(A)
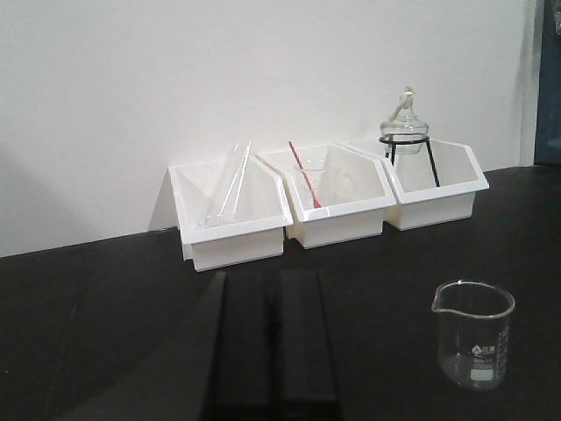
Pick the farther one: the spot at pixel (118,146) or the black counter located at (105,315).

spot at pixel (118,146)

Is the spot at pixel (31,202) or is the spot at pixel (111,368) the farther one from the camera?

spot at pixel (31,202)

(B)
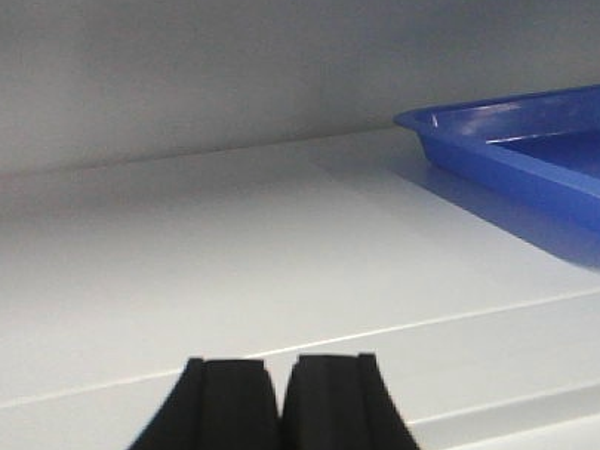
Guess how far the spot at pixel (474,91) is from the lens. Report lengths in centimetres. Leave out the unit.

64.0

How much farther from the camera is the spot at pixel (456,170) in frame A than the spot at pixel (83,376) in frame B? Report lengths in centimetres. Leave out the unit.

47.5

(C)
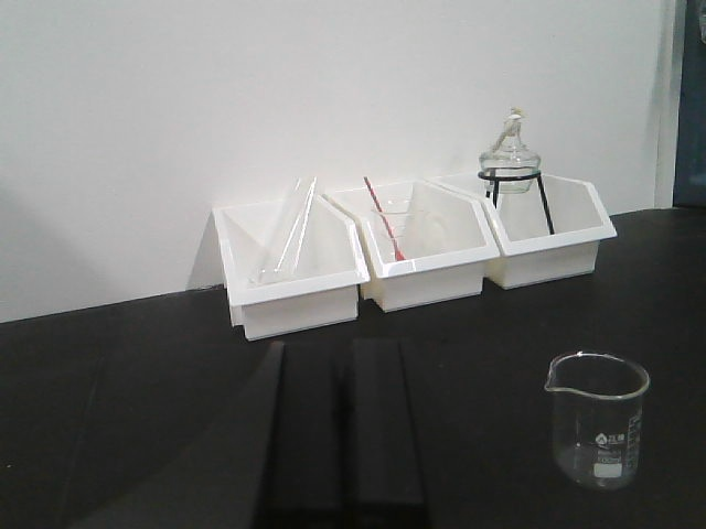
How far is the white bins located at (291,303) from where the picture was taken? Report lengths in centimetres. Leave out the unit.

59.6

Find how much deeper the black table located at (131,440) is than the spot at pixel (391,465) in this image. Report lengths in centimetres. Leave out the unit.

37.4

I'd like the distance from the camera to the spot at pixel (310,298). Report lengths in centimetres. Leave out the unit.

60.0

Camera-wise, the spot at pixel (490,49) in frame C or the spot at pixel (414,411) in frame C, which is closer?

spot at pixel (414,411) in frame C

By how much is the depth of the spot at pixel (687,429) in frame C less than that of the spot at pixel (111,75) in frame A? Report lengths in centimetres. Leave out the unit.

29.7

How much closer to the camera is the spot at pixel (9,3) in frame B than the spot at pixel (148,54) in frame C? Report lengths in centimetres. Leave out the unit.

17.3

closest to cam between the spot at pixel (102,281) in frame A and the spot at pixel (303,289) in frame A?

spot at pixel (303,289) in frame A

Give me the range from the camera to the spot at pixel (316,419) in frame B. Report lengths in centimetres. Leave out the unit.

9.6

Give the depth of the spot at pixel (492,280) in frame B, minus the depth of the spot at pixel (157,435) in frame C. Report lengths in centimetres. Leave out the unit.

-15.8

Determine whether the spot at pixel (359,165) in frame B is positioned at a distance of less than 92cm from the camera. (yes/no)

Yes.

